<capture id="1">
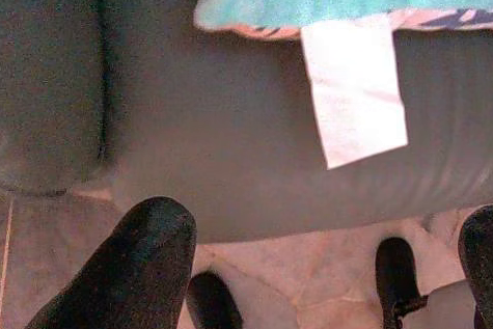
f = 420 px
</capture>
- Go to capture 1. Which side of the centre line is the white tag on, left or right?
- Right.
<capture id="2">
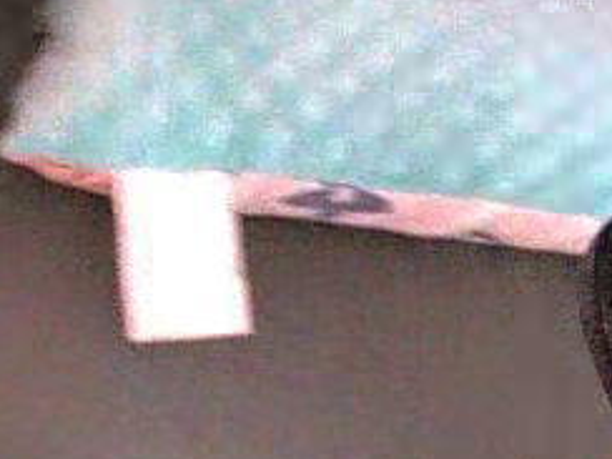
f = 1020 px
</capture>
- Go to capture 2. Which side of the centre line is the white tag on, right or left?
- Left.
